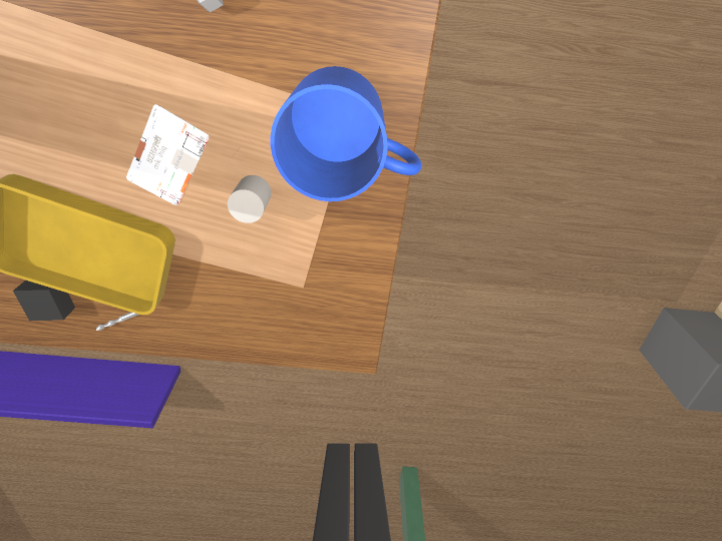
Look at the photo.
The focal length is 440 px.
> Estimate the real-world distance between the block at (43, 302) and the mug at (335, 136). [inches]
They're about 14.8 in apart.
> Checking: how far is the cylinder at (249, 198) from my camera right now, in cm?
It's about 40.8 cm away.
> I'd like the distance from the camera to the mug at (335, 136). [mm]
Looks like 412 mm.
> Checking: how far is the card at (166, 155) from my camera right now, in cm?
42.6 cm, roughly.
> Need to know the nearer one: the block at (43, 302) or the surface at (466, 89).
Looks like the block at (43, 302).
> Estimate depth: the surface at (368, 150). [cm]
Looks like 41.0 cm.
